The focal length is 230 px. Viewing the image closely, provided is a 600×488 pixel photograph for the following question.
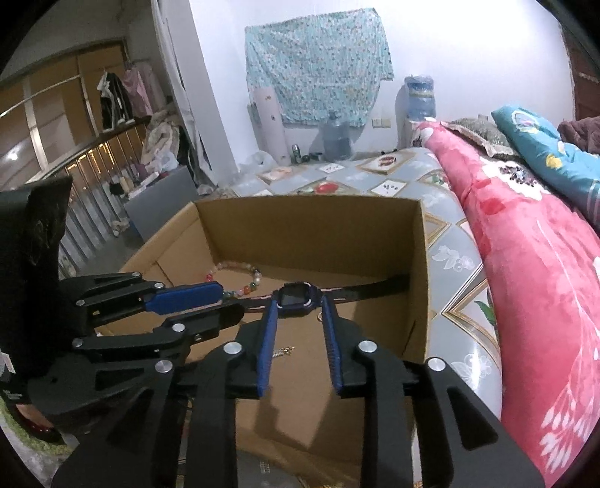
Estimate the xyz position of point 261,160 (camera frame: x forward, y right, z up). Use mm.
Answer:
(1925, -321, 775)

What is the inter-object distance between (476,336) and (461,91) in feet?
7.14

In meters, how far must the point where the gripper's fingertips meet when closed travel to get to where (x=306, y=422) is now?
0.12

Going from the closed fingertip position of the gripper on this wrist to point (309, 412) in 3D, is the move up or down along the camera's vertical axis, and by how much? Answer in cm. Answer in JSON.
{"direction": "down", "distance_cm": 11.2}

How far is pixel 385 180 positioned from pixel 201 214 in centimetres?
37.0

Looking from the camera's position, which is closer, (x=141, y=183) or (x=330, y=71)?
(x=141, y=183)

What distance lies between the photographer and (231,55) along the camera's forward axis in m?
1.48

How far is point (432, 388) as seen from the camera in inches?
2.08

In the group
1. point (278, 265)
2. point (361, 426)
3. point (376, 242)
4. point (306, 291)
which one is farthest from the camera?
point (278, 265)

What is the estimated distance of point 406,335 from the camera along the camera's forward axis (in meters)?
0.19

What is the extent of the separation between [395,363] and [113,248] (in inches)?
94.63

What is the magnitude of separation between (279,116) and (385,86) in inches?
39.58

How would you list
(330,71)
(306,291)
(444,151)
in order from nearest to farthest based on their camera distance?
(306,291), (444,151), (330,71)

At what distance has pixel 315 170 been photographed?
0.60 m

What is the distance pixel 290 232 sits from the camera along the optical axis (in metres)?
0.28

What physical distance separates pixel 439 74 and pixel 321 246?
208.9 cm

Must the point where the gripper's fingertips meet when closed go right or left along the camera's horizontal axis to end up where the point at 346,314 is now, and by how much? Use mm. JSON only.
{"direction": "right", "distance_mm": 53}

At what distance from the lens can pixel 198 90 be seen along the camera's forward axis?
1.41 meters

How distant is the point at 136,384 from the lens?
5.3 centimetres

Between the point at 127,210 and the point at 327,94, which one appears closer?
the point at 127,210

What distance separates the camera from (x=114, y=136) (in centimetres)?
172.8

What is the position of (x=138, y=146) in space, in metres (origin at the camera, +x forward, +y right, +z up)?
(2.061, -1.889, 1.203)

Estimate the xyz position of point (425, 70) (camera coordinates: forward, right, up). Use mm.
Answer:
(1281, 1073, 1490)

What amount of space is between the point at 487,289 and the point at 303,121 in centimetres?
215.4

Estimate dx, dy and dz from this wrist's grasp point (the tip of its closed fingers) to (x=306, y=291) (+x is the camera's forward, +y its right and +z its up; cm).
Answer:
(13.8, 1.0, -1.5)

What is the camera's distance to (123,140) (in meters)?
1.86
